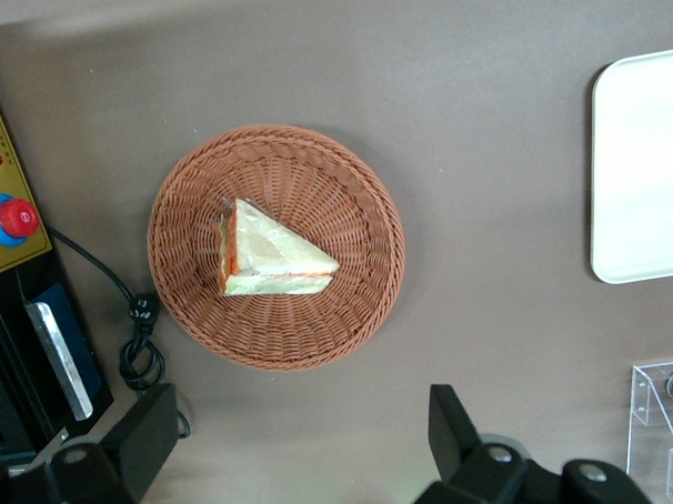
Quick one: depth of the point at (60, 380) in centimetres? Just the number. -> 48.9
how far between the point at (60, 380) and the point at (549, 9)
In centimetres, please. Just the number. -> 68.0
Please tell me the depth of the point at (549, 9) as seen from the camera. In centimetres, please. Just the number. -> 46.0
